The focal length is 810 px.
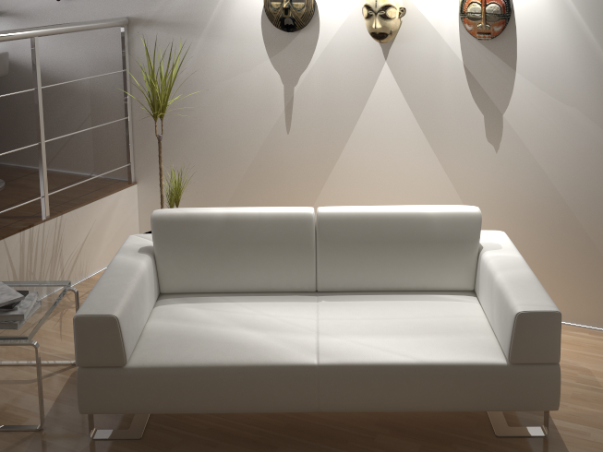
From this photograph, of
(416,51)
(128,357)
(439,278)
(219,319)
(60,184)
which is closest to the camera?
(128,357)

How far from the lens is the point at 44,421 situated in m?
3.43

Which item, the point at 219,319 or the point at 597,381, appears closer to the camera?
the point at 219,319

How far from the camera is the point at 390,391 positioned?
10.2 feet

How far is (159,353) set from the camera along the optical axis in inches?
124

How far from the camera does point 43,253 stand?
14.8ft

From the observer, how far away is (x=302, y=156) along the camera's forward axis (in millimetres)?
4592

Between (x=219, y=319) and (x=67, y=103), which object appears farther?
(x=67, y=103)

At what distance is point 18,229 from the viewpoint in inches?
171

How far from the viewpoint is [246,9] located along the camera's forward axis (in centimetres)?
447

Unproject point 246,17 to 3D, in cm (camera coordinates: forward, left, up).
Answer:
(448, 32, 118)

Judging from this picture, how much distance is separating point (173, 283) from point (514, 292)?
4.76ft

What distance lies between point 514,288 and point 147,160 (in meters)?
2.69

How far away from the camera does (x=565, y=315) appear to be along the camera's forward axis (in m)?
4.20

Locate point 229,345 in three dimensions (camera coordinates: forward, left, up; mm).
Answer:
(3192, 272, -441)

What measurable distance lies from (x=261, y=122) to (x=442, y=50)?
3.82 feet

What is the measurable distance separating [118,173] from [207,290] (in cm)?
185

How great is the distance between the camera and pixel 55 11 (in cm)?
507

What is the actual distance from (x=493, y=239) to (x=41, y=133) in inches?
95.7

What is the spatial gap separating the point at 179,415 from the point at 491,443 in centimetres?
124

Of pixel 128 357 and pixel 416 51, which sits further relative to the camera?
pixel 416 51

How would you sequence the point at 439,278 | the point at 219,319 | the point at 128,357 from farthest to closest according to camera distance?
the point at 439,278, the point at 219,319, the point at 128,357

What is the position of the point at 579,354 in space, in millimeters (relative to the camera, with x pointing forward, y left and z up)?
(3920, -1291, -585)
